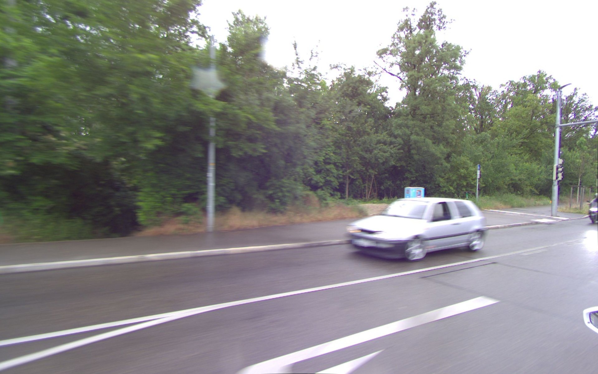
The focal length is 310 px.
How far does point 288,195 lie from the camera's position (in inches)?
504

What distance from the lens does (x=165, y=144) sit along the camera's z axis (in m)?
9.64

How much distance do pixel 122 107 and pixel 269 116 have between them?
13.6ft

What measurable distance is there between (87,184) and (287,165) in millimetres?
7606

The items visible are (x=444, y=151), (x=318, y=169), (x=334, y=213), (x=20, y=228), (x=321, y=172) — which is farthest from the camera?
(x=444, y=151)

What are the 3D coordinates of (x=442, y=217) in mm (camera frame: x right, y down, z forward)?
(3434, 654, 7440)

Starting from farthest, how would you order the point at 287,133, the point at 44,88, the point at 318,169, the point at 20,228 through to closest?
the point at 318,169 > the point at 287,133 > the point at 20,228 > the point at 44,88

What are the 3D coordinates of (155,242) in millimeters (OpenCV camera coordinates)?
(-4605, 1612, 9663)

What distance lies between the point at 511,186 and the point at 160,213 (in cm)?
3643

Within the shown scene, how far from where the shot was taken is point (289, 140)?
11.7 metres

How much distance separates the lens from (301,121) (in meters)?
13.0

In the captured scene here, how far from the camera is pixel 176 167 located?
9.75 m

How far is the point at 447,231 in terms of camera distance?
746cm

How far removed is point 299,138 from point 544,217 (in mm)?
15413

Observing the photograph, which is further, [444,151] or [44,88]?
[444,151]

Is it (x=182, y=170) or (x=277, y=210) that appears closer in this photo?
(x=182, y=170)

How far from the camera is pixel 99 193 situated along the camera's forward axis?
474 inches

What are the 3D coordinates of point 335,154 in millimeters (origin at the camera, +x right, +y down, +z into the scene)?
(2594, -2477, 22922)

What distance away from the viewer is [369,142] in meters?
25.7

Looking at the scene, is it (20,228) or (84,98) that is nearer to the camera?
(84,98)

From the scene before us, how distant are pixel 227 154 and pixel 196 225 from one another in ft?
9.10

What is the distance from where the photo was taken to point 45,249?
646 centimetres

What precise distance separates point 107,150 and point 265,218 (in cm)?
539
